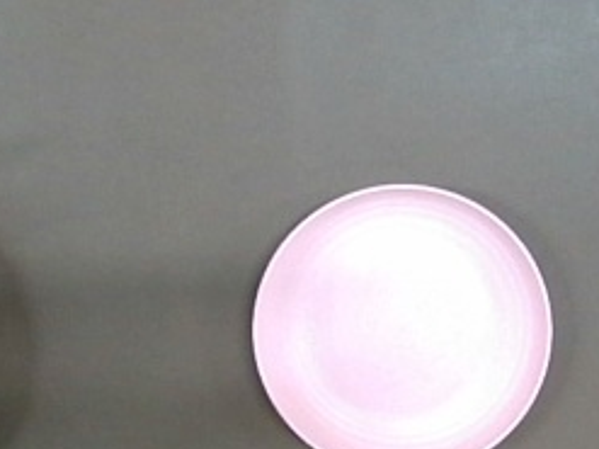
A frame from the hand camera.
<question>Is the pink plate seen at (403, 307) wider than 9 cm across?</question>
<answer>yes</answer>
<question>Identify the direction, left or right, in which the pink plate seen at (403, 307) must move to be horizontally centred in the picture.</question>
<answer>left</answer>
